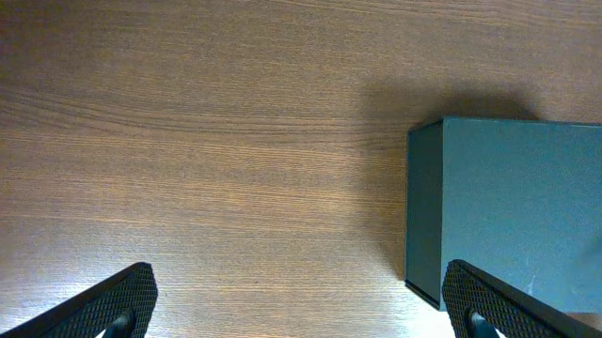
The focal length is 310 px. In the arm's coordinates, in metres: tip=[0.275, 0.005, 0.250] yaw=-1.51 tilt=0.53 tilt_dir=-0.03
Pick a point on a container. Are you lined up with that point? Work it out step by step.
Container: at (517, 207)
Going straight down, the gripper lands at: (289, 213)
Error right in the picture ~ 0.217 m
Error up in the picture ~ 0.013 m
Picture right, in the arm's axes = (cos(yaw), sin(yaw)) = (cos(-1.51), sin(-1.51)) = (0.061, -0.998)
Picture up, in the arm's axes = (-sin(yaw), cos(yaw)) = (0.998, 0.061)
Move = error right * picture right + error up * picture up = 0.217 * (0.061, -0.998) + 0.013 * (0.998, 0.061) = (0.026, -0.216) m
Goal = tip + move = (0.275, 0.005) + (0.026, -0.216) = (0.301, -0.211) m
Length of the move = sqrt(0.026**2 + (-0.216)**2) = 0.218 m
Lined up (within 0.02 m)? 0.218 >= 0.02, so no
